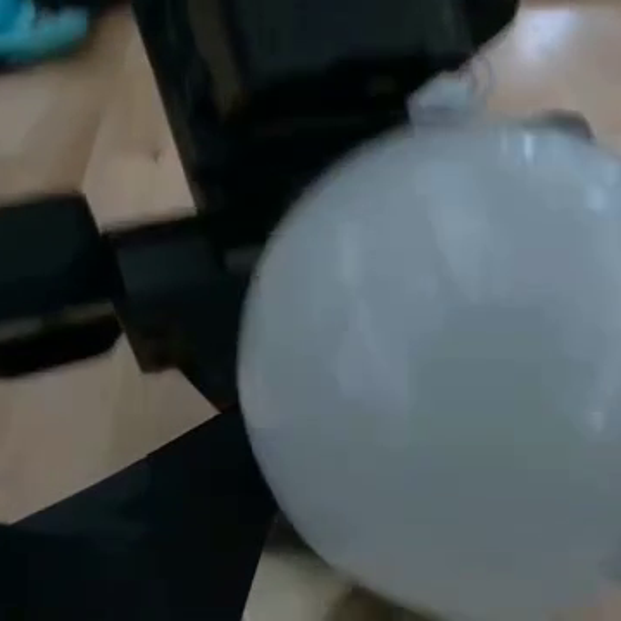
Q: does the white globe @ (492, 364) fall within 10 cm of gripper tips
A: yes
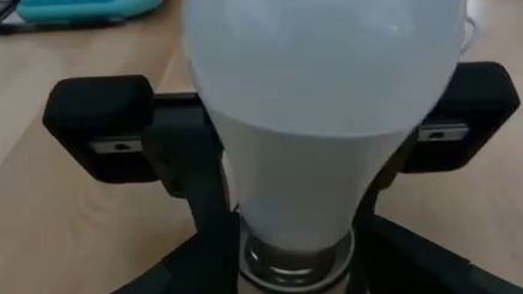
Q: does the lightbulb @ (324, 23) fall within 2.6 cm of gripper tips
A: no
